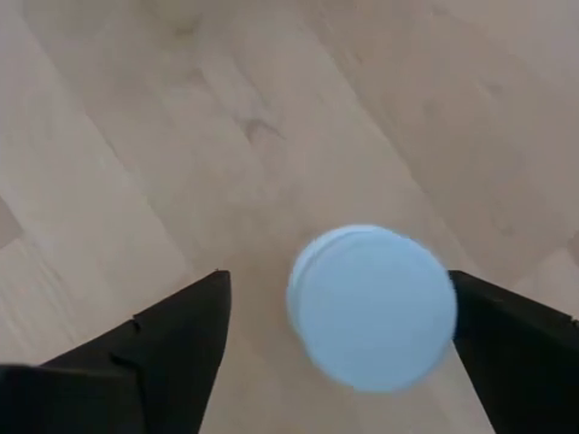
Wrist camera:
> which one is more distant pixel 534,315 or pixel 109,166
Pixel 109,166 is the farther one.
> Looking at this photo, what's the depth of pixel 269,31?
Roughly 161 mm from the viewpoint.
> Looking at this photo, is pixel 512,24 or pixel 355,347 farther from where the picture was taken?
Pixel 512,24 sits farther back.
> Please give distance of pixel 355,347 from pixel 534,315.
They're about 37 mm apart.
> How far off is pixel 405,171 from whoever took this picture?
Depth: 158 mm.
> What's the depth to pixel 138,230?
The depth is 157 mm.
